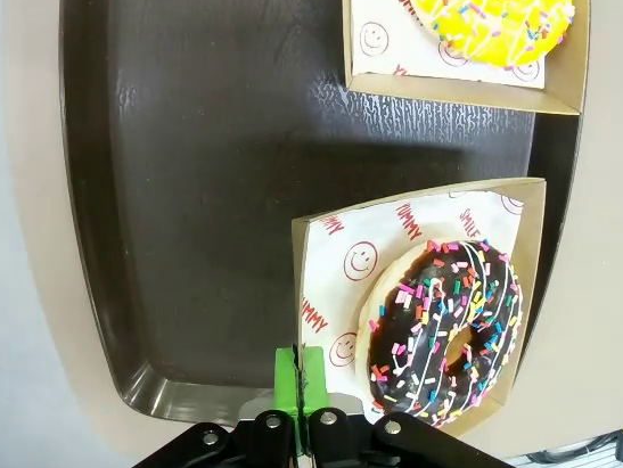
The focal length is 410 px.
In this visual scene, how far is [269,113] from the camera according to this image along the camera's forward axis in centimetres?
22.0

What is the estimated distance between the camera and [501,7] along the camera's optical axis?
161 millimetres

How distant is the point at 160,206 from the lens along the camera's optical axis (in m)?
0.238

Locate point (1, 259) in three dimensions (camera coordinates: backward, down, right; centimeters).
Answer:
(-25.1, 1.8, -23.5)

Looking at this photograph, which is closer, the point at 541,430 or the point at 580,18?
the point at 580,18

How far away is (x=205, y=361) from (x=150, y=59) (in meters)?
0.205

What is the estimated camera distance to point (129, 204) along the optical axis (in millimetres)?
237

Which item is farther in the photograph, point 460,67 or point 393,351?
point 460,67

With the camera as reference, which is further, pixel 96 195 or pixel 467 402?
pixel 96 195

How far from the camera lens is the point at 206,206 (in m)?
0.239

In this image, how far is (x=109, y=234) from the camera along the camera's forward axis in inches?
9.44

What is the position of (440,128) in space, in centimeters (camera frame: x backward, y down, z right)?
(-22.4, -6.1, 7.4)

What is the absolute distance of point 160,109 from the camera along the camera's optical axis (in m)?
0.217

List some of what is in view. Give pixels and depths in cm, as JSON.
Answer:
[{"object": "cardboard box", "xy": [330, 256], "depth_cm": 15.4}, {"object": "sprinkled donut", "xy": [447, 329], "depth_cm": 16.5}, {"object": "dark tray", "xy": [183, 188], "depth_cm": 23.5}]

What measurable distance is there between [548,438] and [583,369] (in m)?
0.096

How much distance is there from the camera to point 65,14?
6.76 inches

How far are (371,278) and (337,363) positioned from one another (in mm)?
40

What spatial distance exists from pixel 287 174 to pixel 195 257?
79 millimetres
